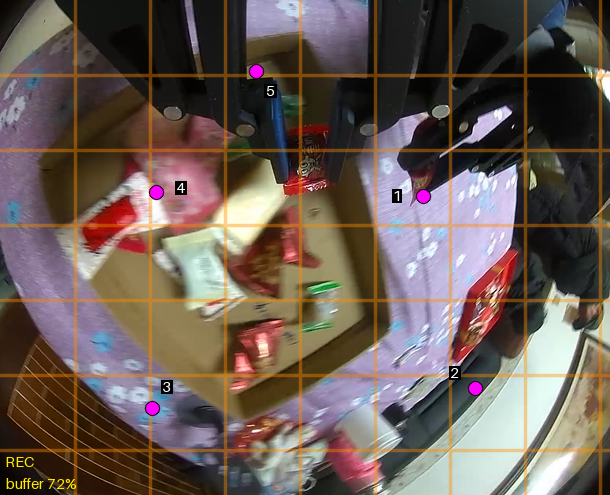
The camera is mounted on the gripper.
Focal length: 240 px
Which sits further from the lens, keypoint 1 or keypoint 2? keypoint 2
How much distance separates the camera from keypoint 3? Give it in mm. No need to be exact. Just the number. 186
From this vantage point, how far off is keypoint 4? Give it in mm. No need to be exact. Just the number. 127
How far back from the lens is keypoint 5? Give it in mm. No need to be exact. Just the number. 145
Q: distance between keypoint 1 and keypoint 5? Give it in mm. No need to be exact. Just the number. 237
